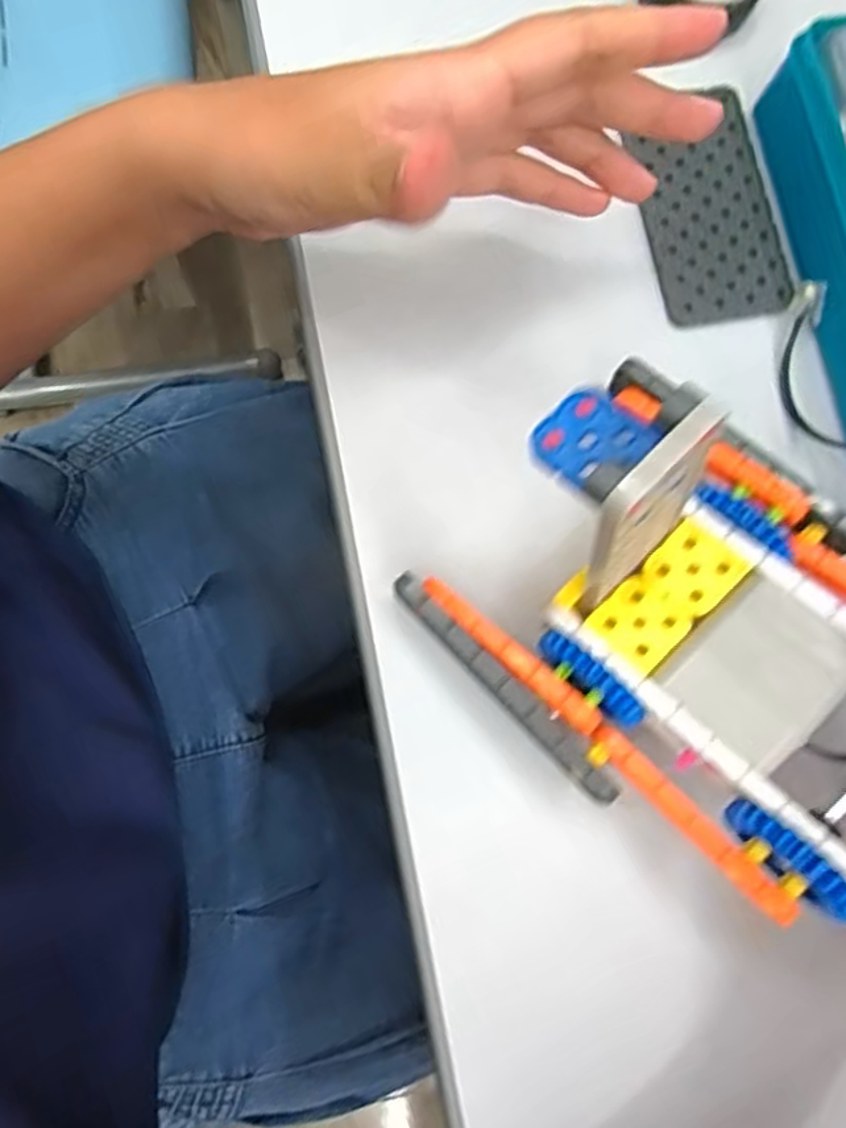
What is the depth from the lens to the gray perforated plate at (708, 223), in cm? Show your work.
Edge pixels: (699, 91), (763, 316)
Real span across the view ≈ 9.4 cm
Apparent span = √((763 - 699)² + (316 - 91)²) = 234 px
Focal length ≈ 760 px
Depth = focal length × real span / apparent span = 760 × 9.4 / 234 = 30.5 cm
